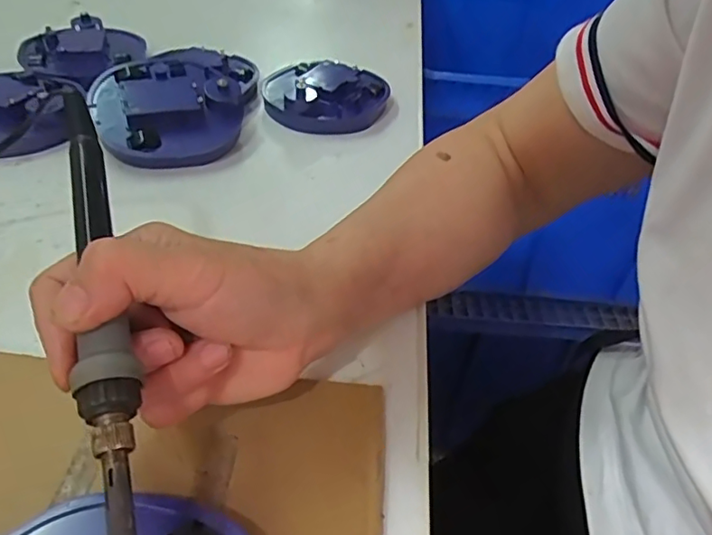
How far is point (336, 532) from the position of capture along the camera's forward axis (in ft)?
0.761

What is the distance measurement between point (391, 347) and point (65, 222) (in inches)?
8.97

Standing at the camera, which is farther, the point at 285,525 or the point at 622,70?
the point at 622,70

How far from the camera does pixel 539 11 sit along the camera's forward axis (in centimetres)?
102.2

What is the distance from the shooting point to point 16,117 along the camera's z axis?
1.372 ft

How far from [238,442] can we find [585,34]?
27.8 cm

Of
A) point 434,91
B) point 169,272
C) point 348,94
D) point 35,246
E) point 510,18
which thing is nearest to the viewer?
point 169,272

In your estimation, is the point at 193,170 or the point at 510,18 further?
the point at 510,18

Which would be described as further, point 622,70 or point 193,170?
point 193,170

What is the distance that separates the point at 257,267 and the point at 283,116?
0.276 metres

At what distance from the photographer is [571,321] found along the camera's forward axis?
874 millimetres

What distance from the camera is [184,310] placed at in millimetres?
206

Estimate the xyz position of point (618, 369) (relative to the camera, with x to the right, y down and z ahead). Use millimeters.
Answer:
(176, 68, 383)

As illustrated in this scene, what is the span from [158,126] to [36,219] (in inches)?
4.13

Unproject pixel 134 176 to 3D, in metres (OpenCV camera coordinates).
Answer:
(-0.159, -0.065, 0.410)

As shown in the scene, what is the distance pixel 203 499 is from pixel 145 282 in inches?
3.97

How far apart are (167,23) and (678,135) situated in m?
1.021

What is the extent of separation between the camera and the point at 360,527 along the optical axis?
0.769ft

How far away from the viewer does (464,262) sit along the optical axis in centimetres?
33.3

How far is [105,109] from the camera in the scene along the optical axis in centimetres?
41.3

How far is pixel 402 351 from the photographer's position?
30.8 centimetres

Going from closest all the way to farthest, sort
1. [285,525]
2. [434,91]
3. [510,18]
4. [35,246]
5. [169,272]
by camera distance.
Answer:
[169,272], [285,525], [35,246], [434,91], [510,18]

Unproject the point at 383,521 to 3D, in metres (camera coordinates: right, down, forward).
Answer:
(0.012, 0.108, 0.242)
